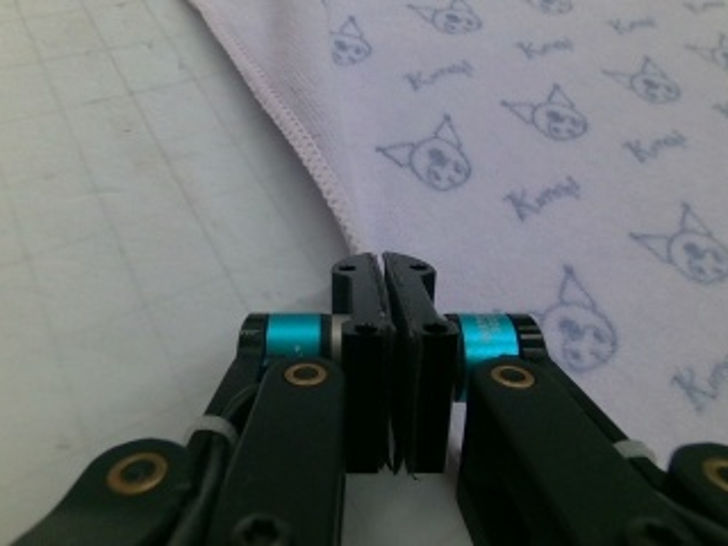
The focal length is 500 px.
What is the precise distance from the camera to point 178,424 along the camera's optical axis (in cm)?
9.7

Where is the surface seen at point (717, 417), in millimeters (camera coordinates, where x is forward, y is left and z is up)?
(106, -73, -30)

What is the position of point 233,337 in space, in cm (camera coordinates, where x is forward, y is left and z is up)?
(10.9, 2.9, -1.5)

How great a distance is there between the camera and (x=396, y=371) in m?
0.082

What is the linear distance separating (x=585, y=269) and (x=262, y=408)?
0.331ft

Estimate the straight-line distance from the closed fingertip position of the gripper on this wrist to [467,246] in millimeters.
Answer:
31

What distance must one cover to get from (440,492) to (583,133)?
0.449ft

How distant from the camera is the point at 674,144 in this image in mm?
182

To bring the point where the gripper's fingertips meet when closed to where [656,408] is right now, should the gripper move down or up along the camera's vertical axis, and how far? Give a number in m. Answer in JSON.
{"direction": "down", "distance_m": 0.020}

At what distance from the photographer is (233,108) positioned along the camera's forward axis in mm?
150

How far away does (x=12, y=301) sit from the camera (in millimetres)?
103

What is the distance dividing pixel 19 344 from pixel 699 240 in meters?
0.183

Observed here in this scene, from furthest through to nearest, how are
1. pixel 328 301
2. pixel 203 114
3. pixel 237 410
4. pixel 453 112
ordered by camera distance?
1. pixel 453 112
2. pixel 203 114
3. pixel 328 301
4. pixel 237 410

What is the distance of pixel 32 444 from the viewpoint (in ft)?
0.291

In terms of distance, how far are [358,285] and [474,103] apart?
0.109 meters

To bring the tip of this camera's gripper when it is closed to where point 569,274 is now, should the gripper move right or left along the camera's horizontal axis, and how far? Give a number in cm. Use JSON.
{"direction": "right", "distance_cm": 5.1}

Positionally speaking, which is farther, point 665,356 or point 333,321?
point 665,356

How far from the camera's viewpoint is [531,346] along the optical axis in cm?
8.2

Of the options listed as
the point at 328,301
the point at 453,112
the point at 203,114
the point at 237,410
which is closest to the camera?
the point at 237,410

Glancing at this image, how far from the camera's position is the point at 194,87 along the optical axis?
151mm

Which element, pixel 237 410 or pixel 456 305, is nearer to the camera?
pixel 237 410

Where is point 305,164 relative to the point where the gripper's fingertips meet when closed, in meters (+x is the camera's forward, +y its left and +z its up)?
(0.017, 0.017, 0.036)

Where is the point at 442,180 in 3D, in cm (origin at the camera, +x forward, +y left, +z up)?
(14.4, -2.2, 2.6)

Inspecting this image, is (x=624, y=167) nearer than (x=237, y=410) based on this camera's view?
No

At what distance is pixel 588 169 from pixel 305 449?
0.146 metres

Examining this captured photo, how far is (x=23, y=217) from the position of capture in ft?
0.375

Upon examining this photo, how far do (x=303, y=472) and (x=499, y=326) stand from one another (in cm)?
4.5
